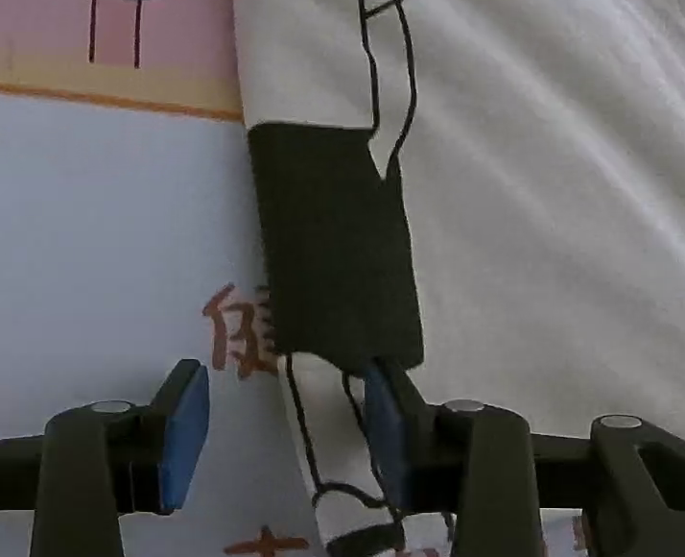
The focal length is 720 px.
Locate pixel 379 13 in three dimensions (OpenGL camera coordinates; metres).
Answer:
(0.012, 0.082, -0.212)

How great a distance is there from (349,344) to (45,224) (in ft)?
0.267

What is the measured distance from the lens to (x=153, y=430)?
0.101m

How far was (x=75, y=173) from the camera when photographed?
0.580ft

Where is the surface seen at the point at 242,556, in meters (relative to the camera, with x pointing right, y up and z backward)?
(-0.023, -0.067, -0.161)

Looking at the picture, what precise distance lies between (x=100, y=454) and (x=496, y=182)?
0.148 metres

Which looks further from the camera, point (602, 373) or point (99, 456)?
point (602, 373)

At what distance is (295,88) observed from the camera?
20.0 cm

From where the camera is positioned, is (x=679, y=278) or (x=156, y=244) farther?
(x=679, y=278)

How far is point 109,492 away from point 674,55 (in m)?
0.297

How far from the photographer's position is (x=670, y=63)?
0.272 metres

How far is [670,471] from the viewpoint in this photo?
86 millimetres

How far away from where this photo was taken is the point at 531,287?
199mm

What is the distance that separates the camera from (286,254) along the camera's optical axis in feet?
0.594

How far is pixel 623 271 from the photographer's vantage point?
0.689ft

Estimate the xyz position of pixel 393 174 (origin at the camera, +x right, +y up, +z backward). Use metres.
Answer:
(0.014, 0.029, -0.198)

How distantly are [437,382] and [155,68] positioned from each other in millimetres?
120

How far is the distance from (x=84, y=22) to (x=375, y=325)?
122 millimetres

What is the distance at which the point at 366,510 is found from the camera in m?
0.158

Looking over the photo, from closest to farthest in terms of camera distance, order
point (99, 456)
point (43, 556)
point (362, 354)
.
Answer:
point (43, 556), point (99, 456), point (362, 354)

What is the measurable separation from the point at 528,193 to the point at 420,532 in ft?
0.330

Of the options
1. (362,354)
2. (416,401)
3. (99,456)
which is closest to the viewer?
(99,456)

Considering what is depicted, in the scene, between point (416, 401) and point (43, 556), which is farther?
point (416, 401)
